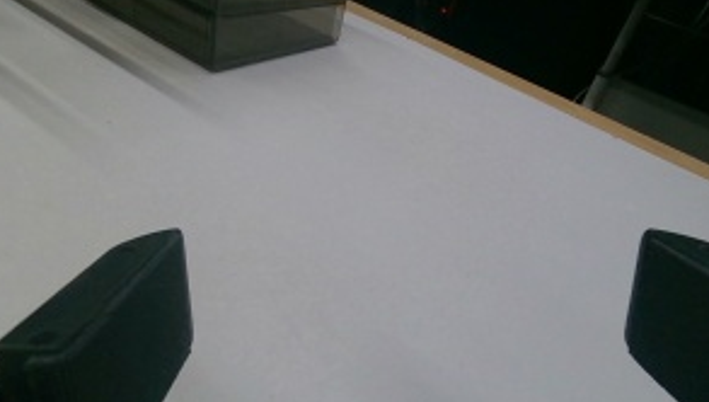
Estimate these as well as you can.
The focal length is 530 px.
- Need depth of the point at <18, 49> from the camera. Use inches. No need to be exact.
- 12 inches
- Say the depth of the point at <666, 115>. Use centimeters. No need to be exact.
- 153 centimeters
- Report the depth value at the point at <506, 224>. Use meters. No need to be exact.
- 0.28 meters
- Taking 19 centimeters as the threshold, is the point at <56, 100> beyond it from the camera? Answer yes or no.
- yes
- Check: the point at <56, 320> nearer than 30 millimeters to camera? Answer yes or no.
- no
